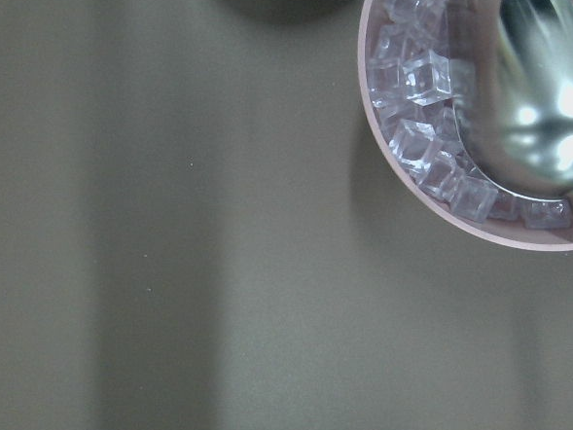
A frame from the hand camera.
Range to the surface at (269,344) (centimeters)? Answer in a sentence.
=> Relative to the camera, the surface at (269,344) sits at a depth of 33 centimetres.
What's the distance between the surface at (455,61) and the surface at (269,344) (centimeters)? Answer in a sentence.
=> Between the surface at (455,61) and the surface at (269,344), the distance is 23 centimetres.
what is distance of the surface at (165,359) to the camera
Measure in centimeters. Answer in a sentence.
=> The estimated depth of the surface at (165,359) from the camera is 34 centimetres.
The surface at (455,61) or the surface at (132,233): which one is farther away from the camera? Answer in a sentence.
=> When the surface at (455,61) and the surface at (132,233) are compared by camera distance, the farther is the surface at (132,233).
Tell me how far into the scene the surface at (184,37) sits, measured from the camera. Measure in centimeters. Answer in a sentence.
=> The depth of the surface at (184,37) is 32 centimetres.
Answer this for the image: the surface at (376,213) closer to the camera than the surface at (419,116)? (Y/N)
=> N
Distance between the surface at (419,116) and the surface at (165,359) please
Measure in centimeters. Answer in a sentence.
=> The surface at (419,116) and the surface at (165,359) sit about 25 centimetres from each other.
